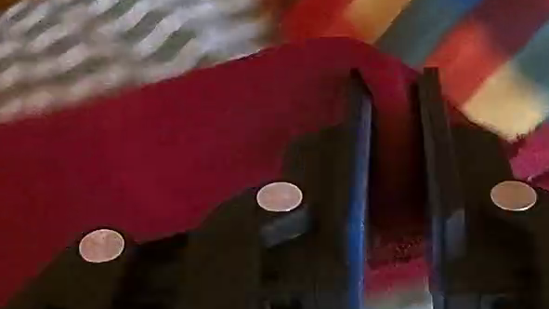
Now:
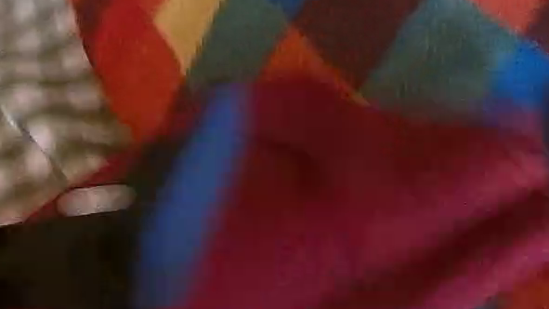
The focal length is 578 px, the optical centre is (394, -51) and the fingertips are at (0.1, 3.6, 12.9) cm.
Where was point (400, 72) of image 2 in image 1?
[534, 61]
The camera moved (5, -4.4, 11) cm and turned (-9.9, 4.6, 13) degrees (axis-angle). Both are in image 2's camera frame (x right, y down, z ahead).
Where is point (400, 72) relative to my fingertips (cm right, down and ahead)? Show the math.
Same point in image 1: (534, 61)
Lens distortion: small
Without the rotation = (534, 61) rotated by (9.9, -4.6, -13) degrees = (494, -68)
Parallax in y = -68 - 72 = -140 px
Pixels from centre = -68 - (-51) = -17 px
Depth = (focal length * move down - pixels from centre * move ahead) / parallax = (578 * (-4.4) - (-17) * 11) / (-140) = (-2543.2 - (-187)) / (-140) = -2356.2 / (-140) = 16.8 cm
Right of the camera = (x - centre x) * depth / focal length = (400 - 394) * 16.8 / 578 = 0.2 cm
Down from the camera = (y - centre y) * depth / focal length = (72 - (-51)) * 16.8 / 578 = 3.6 cm
Offset = (right, down, depth) - fingertips = (0.2, 3.6, 16.8) - (0.1, 3.6, 12.9) = (0.1, 0.0, 3.9) cm
Is that point where the fingertips would close? no
